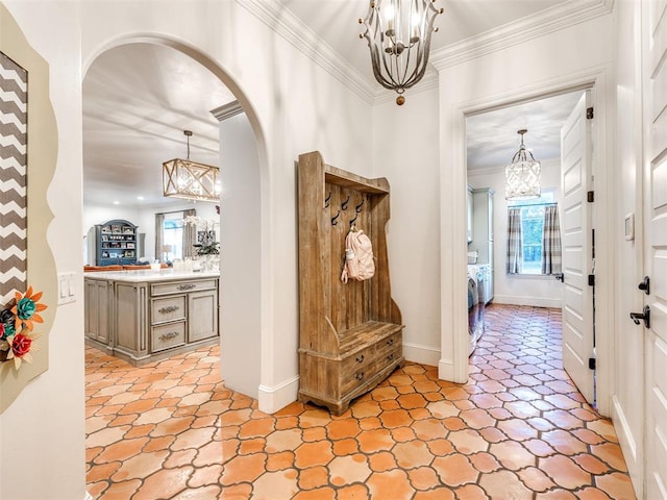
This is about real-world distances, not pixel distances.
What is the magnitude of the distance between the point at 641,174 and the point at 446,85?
1810mm

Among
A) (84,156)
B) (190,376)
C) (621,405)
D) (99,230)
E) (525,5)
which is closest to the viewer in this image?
(621,405)

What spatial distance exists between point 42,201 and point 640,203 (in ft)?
7.84

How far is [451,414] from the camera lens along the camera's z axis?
2.24 metres

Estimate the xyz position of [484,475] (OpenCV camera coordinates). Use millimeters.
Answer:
(763, 1144, 1634)

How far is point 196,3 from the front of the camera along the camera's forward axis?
181 centimetres

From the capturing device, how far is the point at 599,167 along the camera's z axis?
2191 mm

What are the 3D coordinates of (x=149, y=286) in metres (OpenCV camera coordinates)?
(-1.93, 0.39, 3.38)

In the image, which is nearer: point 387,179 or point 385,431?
point 385,431

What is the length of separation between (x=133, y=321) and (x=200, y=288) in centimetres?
75

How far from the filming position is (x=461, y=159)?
2.72 metres

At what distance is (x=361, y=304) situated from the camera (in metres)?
3.10

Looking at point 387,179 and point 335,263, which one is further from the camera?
point 387,179

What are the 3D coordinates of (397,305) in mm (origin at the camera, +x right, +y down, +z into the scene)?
(644, 560, 3238)

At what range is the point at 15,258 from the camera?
1.01 metres

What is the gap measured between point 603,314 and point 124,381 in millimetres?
3878

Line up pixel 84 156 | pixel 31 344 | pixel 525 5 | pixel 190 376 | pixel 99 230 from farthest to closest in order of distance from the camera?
pixel 99 230
pixel 84 156
pixel 190 376
pixel 525 5
pixel 31 344

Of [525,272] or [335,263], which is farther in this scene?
[525,272]

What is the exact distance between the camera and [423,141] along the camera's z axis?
10.4 ft

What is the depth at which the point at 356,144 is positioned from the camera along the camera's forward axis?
3246mm

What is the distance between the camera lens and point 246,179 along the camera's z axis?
2590 mm

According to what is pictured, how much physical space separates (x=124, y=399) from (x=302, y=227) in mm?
1979

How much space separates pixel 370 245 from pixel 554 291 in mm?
5004
